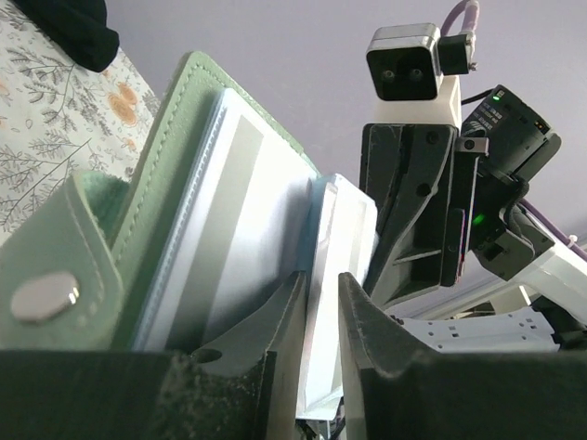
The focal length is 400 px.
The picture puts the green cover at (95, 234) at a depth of 3.3 inches.
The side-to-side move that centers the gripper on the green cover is 1.8 inches to the left.
